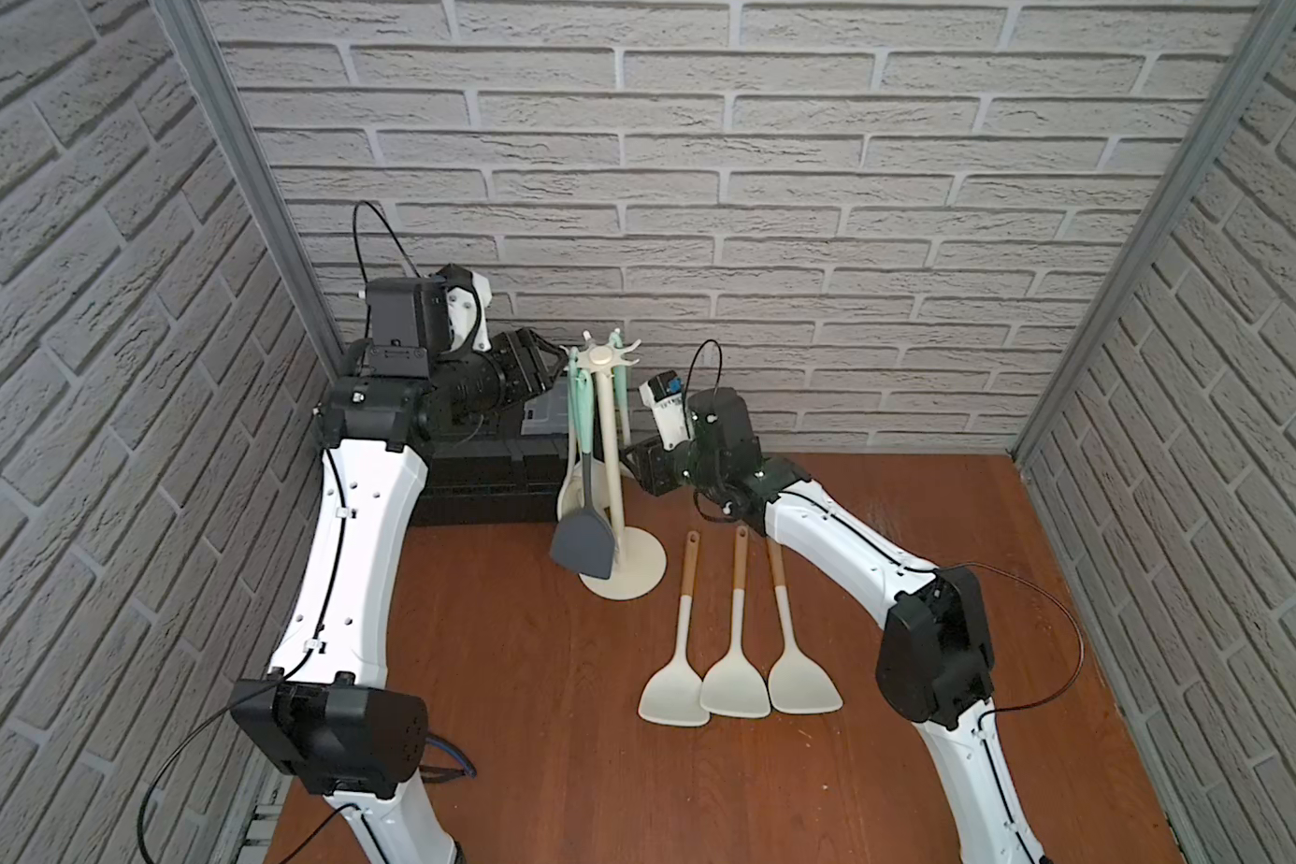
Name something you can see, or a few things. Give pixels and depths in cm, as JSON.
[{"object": "cream spatula mint handle", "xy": [620, 376], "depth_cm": 83.0}, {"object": "cream utensil rack stand", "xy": [640, 566], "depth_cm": 106.6}, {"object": "grey spatula mint handle", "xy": [583, 541], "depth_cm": 91.6}, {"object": "blue handled pliers", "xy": [430, 773], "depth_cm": 86.8}, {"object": "black plastic toolbox", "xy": [486, 481], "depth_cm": 102.6}]
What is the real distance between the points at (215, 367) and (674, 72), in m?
0.653
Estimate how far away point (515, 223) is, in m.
0.937
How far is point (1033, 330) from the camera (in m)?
1.079
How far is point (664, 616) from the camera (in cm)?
101.7
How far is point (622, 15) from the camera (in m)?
0.751
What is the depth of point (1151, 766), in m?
0.934
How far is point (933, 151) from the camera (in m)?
0.865
